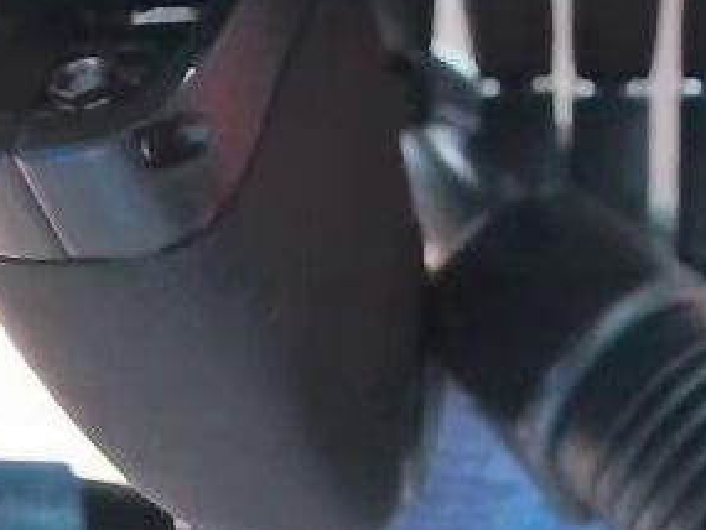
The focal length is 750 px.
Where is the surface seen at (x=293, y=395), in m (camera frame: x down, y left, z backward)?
(0.013, 0.005, -0.079)

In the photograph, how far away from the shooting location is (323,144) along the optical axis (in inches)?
2.79

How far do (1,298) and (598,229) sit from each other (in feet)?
0.22

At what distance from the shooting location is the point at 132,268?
0.07 m

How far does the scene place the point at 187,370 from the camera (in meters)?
0.08

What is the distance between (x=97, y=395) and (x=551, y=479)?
0.05 metres

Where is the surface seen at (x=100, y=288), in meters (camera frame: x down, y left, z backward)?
(0.002, 0.021, -0.070)

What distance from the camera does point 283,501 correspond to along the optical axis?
0.297ft

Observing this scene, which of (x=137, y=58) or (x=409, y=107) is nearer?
(x=137, y=58)

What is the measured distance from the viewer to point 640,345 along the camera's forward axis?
0.275ft

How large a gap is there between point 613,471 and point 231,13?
6.2 centimetres

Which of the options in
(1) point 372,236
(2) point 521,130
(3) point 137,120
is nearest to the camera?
(3) point 137,120

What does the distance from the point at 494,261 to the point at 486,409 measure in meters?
0.02

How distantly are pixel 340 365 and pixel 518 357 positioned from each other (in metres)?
0.02

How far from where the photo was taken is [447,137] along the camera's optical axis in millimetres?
126

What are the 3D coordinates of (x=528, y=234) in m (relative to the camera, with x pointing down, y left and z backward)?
(-0.004, -0.024, -0.099)

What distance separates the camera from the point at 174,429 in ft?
0.27

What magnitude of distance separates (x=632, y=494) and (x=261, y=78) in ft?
0.19

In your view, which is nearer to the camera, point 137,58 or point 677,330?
point 137,58

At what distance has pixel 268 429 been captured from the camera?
0.08 metres

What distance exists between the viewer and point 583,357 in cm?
8.6

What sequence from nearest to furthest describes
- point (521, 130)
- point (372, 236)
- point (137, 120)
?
1. point (137, 120)
2. point (372, 236)
3. point (521, 130)
